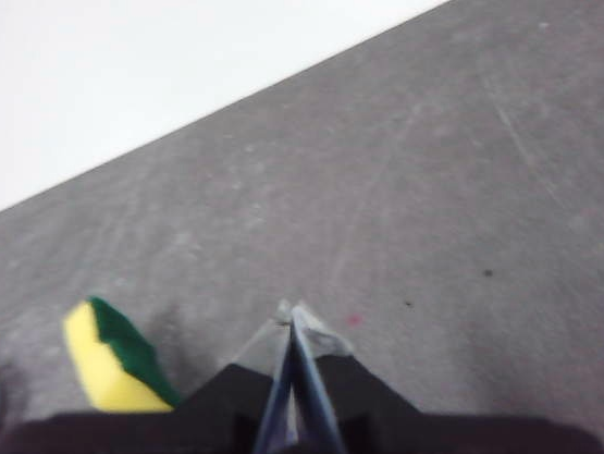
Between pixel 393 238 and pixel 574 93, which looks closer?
pixel 393 238

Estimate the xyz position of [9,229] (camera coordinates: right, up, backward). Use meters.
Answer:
(-0.444, -0.003, -0.739)

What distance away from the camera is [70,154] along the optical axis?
2.585 ft

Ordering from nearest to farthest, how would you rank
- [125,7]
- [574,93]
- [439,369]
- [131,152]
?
[439,369] → [574,93] → [125,7] → [131,152]

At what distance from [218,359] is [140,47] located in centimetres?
53.4

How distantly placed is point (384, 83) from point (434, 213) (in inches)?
10.59

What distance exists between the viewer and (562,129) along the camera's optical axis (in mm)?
385

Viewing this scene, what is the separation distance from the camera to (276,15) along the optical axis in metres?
0.700

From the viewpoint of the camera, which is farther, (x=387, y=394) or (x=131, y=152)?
(x=131, y=152)

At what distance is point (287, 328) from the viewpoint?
114mm

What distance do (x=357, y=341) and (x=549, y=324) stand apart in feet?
0.355

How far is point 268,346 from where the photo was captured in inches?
4.08

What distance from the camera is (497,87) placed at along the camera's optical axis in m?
0.470

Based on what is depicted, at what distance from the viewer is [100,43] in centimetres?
70.0

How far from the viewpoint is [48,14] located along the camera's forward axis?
0.673 m

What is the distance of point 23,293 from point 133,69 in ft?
1.180

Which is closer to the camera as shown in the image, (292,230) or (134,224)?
(292,230)

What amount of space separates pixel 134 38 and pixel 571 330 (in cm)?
66.6

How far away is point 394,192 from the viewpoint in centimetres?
41.3

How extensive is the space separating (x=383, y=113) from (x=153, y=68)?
38.3 cm

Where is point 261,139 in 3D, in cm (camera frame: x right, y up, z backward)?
(-5.0, 10.9, -61.1)

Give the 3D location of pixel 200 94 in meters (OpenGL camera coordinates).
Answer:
(-0.156, 0.205, -0.752)

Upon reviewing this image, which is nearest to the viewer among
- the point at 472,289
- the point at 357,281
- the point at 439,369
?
the point at 439,369
